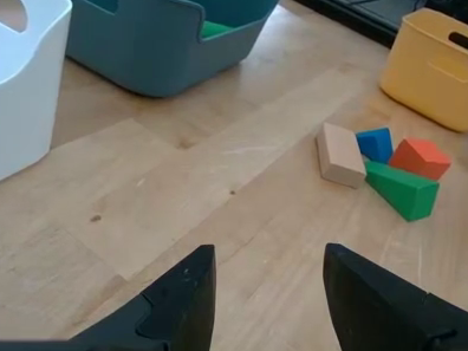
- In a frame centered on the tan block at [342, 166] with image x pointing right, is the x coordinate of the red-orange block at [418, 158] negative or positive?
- Positive.
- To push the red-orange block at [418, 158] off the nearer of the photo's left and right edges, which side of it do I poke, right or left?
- Left.
